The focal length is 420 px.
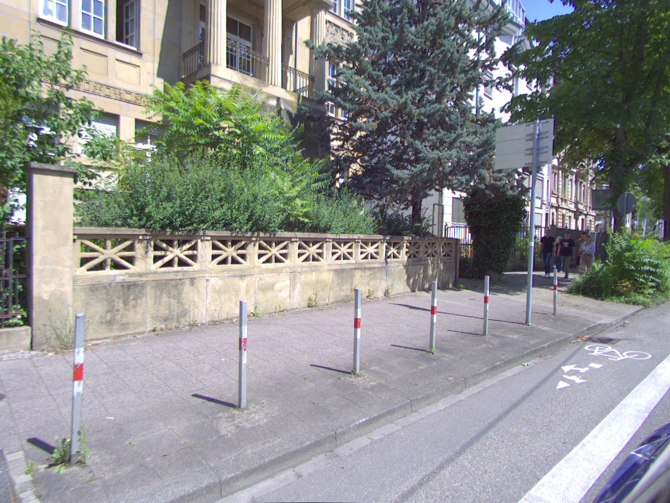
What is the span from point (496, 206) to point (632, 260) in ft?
12.9

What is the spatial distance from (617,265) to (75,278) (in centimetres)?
1299

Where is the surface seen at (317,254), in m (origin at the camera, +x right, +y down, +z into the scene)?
(-0.36, 0.05, 8.10)

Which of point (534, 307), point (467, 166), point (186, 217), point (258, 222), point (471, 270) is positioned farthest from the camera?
point (471, 270)

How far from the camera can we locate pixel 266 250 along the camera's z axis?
23.5 feet

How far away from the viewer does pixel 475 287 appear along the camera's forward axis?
12397mm

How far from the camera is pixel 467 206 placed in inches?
590

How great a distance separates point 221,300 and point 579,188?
166 ft

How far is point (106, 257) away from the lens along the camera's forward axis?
5175 mm

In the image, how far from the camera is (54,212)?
4627 mm

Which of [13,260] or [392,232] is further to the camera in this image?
[392,232]

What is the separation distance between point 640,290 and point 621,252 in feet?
3.60

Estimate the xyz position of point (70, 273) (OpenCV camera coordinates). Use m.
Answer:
(-3.16, 0.25, 4.78)

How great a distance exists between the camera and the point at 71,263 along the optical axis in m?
5.92

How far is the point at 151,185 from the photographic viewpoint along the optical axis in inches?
224

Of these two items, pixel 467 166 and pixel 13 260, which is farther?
pixel 467 166

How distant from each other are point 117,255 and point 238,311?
2.07 metres

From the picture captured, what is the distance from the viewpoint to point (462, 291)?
36.6 feet

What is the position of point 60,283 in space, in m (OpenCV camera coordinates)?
(-3.22, 0.36, 4.70)

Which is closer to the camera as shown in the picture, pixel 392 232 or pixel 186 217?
pixel 186 217

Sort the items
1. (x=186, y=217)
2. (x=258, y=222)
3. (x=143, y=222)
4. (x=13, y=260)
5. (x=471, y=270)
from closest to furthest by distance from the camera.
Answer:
1. (x=13, y=260)
2. (x=143, y=222)
3. (x=186, y=217)
4. (x=258, y=222)
5. (x=471, y=270)

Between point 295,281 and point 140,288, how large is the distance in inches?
113

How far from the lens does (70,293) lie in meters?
4.78
